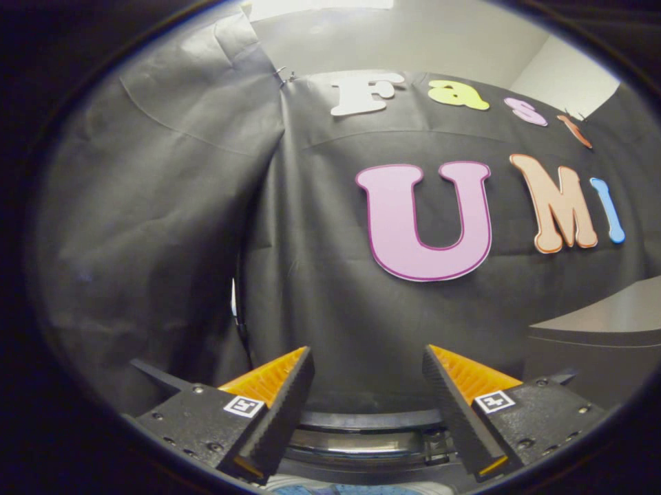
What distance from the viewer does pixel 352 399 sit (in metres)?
0.37

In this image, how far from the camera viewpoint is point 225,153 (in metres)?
0.37

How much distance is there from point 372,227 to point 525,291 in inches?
14.42

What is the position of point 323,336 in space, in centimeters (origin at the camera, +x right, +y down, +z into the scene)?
(-2.0, 20.1, 41.7)

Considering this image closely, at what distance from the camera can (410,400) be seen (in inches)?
13.28

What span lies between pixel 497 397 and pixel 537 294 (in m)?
0.46

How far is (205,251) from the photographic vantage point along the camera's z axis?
1.149ft

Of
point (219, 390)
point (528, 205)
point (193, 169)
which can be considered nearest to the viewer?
point (219, 390)

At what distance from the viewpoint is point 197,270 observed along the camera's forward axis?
333 mm

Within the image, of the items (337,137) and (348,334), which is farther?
(337,137)

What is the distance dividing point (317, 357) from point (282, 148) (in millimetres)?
563

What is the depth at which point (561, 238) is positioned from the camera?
0.31 m

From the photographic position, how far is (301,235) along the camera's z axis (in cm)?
47.7

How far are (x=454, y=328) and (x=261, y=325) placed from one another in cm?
37.6

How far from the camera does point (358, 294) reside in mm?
423

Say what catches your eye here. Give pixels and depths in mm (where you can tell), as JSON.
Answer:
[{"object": "grey counter", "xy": [628, 316]}, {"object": "black cloth wall", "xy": [339, 309], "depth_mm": 425}]

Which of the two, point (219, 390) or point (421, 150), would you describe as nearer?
point (219, 390)

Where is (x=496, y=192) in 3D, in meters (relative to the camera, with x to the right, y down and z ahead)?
(0.352, -0.147, 0.379)
